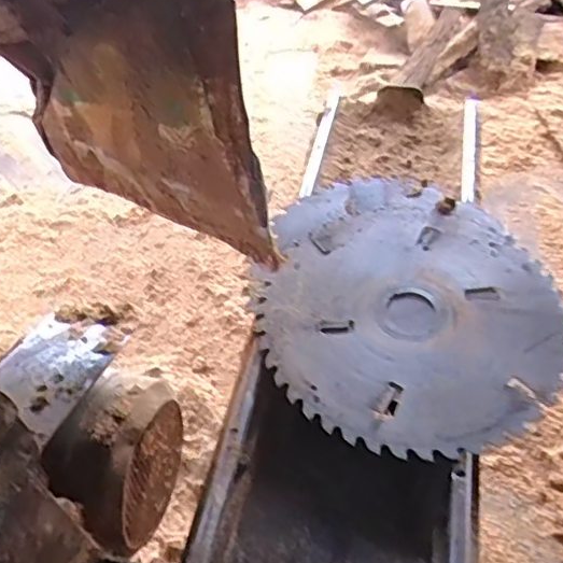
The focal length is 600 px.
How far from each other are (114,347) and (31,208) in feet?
5.445

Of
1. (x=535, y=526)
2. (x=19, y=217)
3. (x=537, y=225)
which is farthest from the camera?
(x=19, y=217)

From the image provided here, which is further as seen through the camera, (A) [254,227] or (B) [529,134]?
(B) [529,134]

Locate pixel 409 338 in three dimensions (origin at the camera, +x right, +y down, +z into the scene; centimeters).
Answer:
(18.2, 8.1, 86.3)

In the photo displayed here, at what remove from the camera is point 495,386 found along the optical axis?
807 millimetres

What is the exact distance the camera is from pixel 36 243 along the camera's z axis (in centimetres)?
224.6

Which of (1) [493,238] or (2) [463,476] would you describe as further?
(1) [493,238]

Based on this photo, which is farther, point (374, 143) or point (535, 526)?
point (535, 526)

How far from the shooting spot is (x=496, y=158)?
7.762 feet

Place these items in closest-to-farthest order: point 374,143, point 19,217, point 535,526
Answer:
point 374,143, point 535,526, point 19,217

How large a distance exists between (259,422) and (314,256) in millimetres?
297

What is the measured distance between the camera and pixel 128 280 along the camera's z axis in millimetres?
2057

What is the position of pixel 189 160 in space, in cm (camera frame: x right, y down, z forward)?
(-12.7, -16.8, 83.3)

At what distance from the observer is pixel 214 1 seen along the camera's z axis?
673mm

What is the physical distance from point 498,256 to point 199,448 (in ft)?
3.179

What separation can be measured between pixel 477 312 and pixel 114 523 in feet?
2.158

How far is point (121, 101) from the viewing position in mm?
849

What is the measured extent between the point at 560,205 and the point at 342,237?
1469 mm

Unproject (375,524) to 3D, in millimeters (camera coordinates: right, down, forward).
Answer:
(112, 290, 737)

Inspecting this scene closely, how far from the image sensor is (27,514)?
65.9 cm

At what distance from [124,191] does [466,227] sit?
1.905 feet

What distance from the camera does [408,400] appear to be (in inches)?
31.34

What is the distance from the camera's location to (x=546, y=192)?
2.207 m
